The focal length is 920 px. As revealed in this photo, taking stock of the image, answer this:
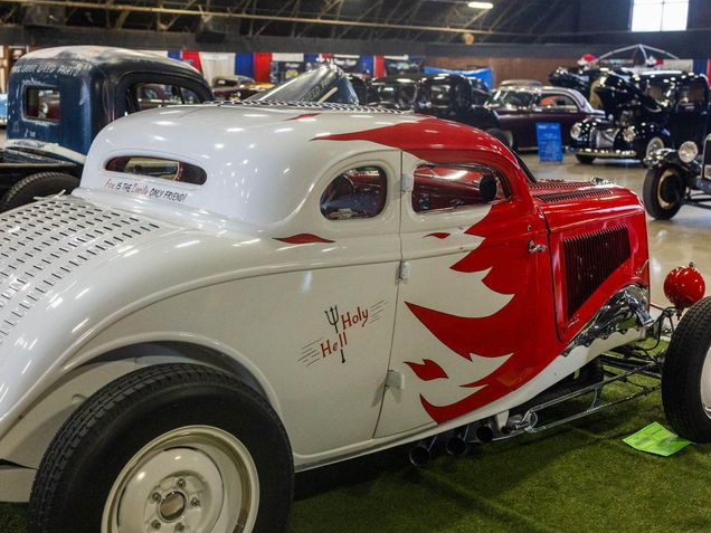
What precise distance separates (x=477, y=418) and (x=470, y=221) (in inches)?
32.6

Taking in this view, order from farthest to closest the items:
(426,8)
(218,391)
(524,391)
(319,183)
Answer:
(426,8)
(524,391)
(319,183)
(218,391)

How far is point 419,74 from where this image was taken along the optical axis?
2096 centimetres

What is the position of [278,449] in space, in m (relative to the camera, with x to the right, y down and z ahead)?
(-0.24, 0.57, 2.83)

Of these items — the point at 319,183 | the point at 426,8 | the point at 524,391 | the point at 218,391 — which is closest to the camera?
the point at 218,391

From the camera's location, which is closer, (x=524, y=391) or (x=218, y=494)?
(x=218, y=494)

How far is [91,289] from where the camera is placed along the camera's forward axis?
2728 millimetres

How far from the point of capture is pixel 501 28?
39121 mm

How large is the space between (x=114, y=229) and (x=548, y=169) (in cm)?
1524

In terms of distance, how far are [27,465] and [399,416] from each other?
139 cm

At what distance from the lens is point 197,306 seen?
9.34 ft

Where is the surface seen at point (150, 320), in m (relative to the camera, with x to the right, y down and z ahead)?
(-0.62, 0.16, 2.77)

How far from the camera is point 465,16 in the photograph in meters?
37.4

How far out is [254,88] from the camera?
71.8ft

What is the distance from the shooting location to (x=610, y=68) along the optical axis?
2033 centimetres

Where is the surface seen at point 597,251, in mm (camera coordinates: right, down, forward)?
(1147, -67, 4443)

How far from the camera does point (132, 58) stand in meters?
7.03

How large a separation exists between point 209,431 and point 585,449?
2.34 metres

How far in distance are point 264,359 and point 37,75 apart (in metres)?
5.23

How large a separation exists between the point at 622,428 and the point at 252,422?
258cm

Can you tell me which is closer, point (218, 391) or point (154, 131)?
point (218, 391)

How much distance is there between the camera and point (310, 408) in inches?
126

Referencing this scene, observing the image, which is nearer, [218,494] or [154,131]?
[218,494]
